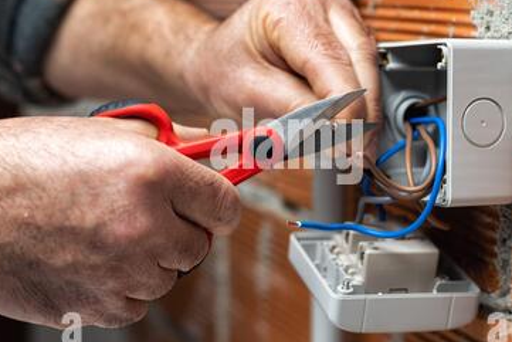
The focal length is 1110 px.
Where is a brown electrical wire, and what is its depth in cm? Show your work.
Pixel: (412, 188)
Edge pixels: (406, 206), (419, 102)
Apparent span = √((419 − 406)² + (206 − 102)²) = 105 px
Physical span ≈ 4.9 cm
Depth = focal length × physical span / apparent span = 1110 × 4.9 / 105 = 51.8 cm
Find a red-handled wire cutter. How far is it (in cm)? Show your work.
Pixel: (253, 141)
Edge pixels: (91, 115), (369, 129)
Apparent span = √((369 − 91)² + (129 − 115)²) = 278 px
Physical span ≈ 12.9 cm
Depth = focal length × physical span / apparent span = 1110 × 12.9 / 278 = 51.5 cm
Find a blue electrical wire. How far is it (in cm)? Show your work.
Pixel: (382, 161)
Edge pixels: (319, 230), (446, 145)
Apparent span = √((446 − 319)² + (230 − 145)²) = 153 px
Physical span ≈ 7.2 cm
Depth = focal length × physical span / apparent span = 1110 × 7.2 / 153 = 52.2 cm
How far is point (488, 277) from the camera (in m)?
0.545
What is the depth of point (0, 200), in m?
0.495
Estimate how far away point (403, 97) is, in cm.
56.2
